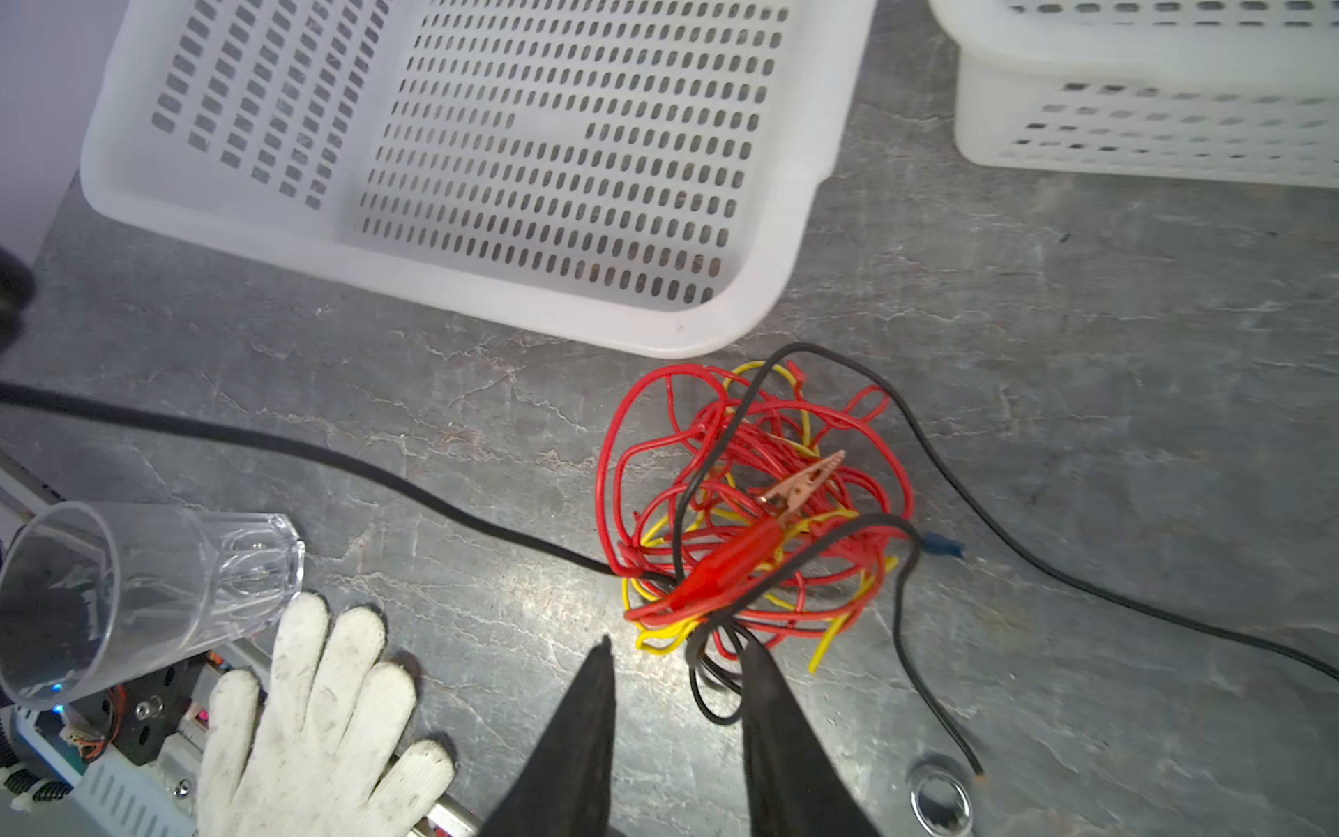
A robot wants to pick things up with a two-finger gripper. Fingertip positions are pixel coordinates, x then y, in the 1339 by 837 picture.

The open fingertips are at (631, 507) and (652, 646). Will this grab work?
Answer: Yes

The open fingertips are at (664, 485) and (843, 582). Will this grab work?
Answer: Yes

